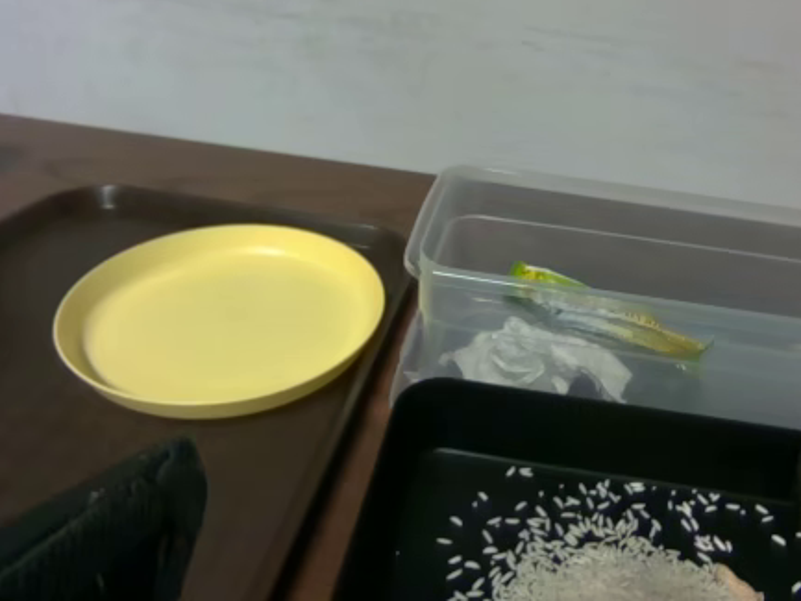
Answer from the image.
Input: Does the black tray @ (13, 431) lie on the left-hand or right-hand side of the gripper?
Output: Left.
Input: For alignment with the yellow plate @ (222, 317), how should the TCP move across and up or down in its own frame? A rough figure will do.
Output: 0.17 meters to the left, 0.12 meters down.
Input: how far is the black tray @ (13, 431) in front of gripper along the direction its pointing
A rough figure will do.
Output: 0.16 meters.
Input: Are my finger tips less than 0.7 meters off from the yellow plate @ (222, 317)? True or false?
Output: True.
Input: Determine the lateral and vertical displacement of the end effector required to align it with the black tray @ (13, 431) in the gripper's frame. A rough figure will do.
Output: 0.23 meters to the left, 0.12 meters down.
